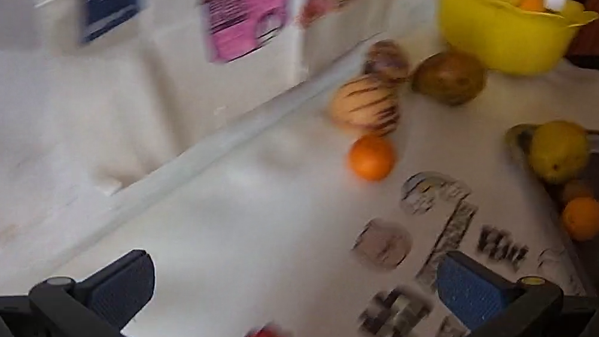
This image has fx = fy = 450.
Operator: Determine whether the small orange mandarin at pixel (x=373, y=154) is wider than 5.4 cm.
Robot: nope
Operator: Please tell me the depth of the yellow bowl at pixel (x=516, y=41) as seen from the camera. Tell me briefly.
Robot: Roughly 43.5 cm from the viewpoint.
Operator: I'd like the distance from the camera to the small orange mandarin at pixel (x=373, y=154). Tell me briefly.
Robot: About 30.8 cm from the camera.
